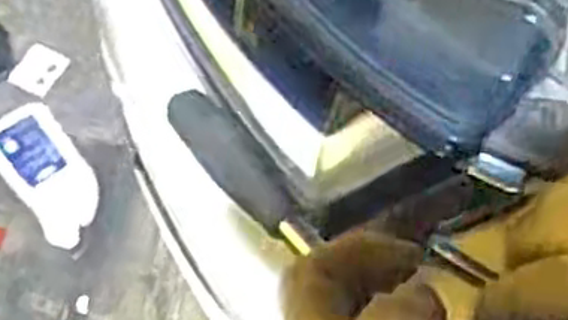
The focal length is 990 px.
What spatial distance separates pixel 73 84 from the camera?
1.894 metres

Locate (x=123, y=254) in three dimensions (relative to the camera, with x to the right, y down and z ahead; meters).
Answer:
(-0.269, 0.160, 1.672)

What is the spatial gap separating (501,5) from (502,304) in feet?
1.102

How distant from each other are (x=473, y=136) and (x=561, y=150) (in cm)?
5.6

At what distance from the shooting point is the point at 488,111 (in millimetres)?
631

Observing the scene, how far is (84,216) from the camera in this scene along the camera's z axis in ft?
5.535

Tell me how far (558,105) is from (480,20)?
0.245 ft

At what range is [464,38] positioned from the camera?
25.40 inches

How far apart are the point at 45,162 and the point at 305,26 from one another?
3.665ft

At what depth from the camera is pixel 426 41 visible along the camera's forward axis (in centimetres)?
65.2

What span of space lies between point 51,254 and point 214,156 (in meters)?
1.293

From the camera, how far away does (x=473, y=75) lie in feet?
2.104

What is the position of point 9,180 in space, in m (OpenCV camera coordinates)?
(-0.466, 0.034, 1.700)

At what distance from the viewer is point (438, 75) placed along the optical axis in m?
0.645

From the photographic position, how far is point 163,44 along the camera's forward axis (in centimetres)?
89.8

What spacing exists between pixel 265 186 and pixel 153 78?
524 mm

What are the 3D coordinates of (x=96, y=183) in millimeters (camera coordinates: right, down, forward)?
(-322, 40, 1715)

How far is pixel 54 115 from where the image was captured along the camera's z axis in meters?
1.823
